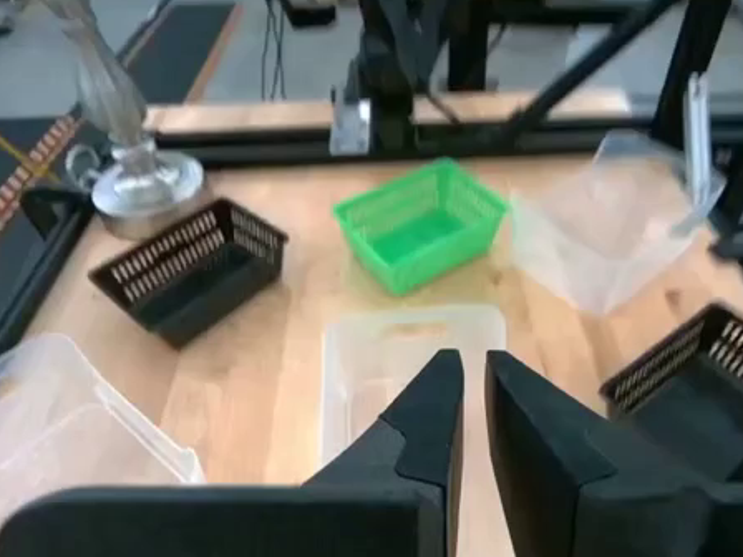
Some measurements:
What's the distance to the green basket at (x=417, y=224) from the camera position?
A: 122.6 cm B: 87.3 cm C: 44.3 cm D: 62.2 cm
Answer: D
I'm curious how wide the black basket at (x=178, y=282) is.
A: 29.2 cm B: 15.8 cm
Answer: B
